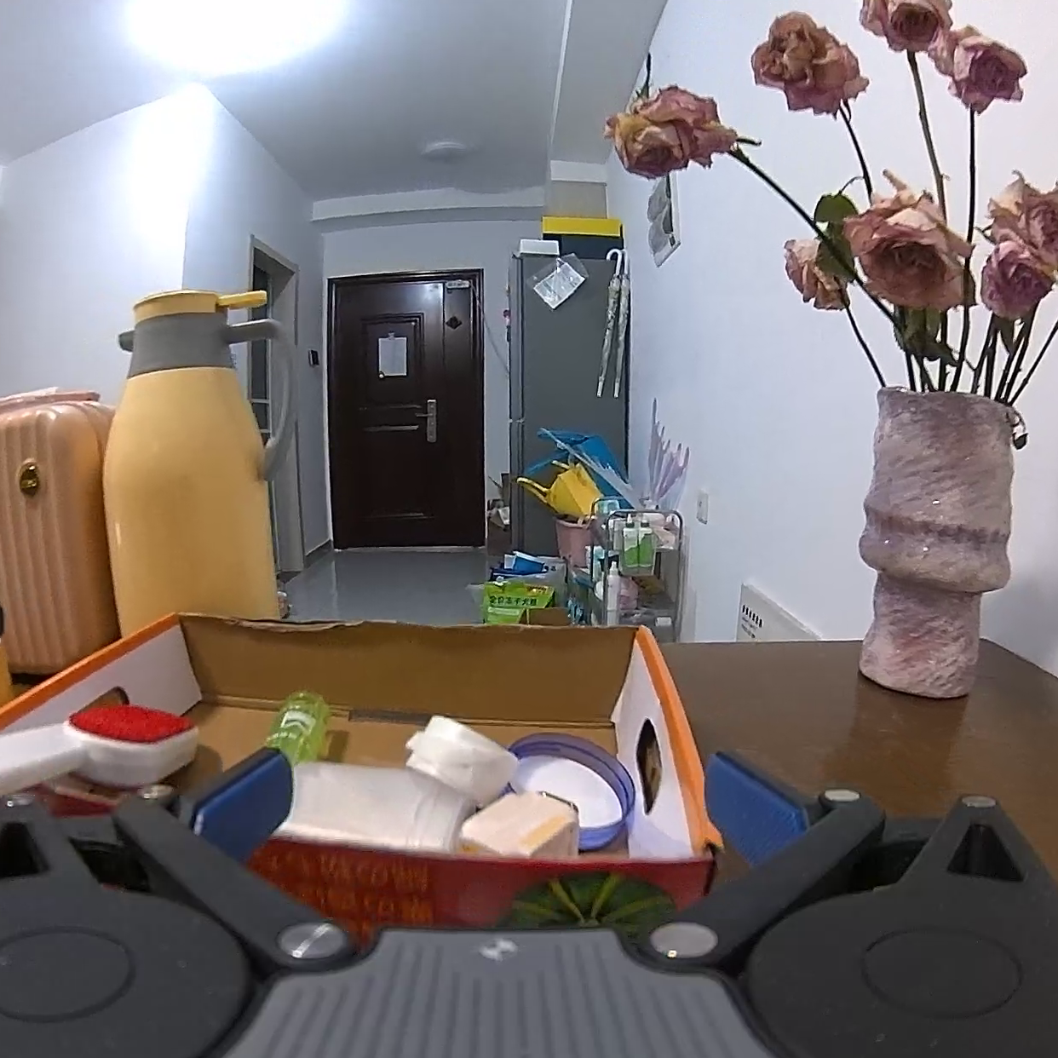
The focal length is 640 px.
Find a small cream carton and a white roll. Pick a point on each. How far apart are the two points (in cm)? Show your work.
Small cream carton: at (520, 831), depth ≈ 23.0 cm
White roll: at (458, 750), depth ≈ 25.7 cm
Gap in the image plane ≈ 3.6 cm
Depth gap = 25.7 - 23.0 = 2.7 cm
Distance = √(gap in the image plane² + depth gap²) = √(3.6² + 2.7²) = 4.5 cm
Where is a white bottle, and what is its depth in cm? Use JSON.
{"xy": [371, 805], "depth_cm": 24.4}
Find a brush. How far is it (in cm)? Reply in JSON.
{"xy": [57, 758], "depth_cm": 20.4}
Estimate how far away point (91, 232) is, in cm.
212.7
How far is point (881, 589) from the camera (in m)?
0.456
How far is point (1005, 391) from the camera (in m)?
0.350
